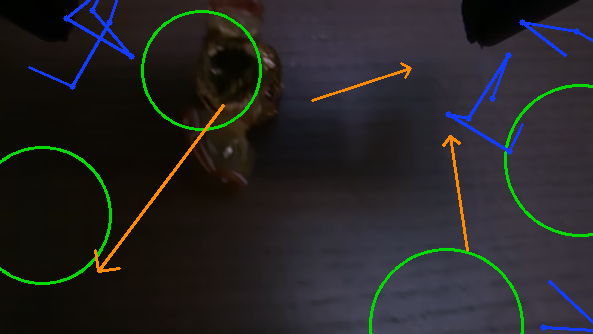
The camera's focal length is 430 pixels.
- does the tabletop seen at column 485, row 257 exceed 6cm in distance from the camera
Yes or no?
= Yes
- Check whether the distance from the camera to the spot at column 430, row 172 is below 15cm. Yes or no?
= Yes
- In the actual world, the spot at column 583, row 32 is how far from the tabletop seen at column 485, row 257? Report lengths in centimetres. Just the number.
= 7.9
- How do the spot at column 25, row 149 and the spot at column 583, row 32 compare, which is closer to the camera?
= spot at column 25, row 149
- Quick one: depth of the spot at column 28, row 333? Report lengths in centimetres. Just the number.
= 9.3
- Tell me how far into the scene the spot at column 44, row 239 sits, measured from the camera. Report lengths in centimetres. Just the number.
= 10.1
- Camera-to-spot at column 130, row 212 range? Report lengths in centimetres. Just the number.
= 10.5
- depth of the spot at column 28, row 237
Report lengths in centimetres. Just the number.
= 10.1
